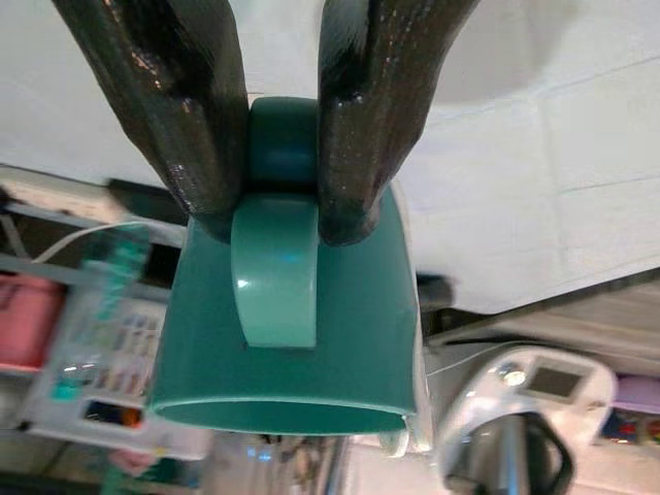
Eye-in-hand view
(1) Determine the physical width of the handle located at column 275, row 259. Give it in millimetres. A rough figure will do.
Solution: 15 millimetres.
